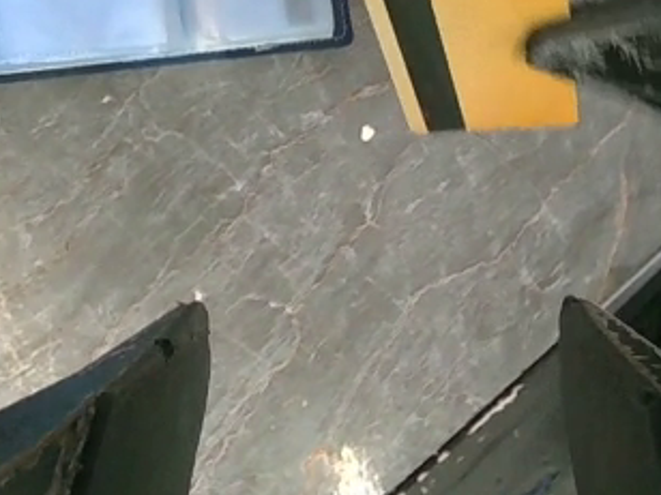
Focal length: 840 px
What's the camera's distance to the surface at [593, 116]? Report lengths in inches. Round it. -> Approx. 18 inches.
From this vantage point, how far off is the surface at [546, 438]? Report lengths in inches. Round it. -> Approx. 17 inches.
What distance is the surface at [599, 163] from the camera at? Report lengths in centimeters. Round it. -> Approx. 46 centimeters.
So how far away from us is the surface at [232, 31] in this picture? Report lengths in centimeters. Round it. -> Approx. 28 centimeters.
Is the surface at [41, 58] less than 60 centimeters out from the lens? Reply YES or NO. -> YES.
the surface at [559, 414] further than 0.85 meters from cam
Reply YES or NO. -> NO.
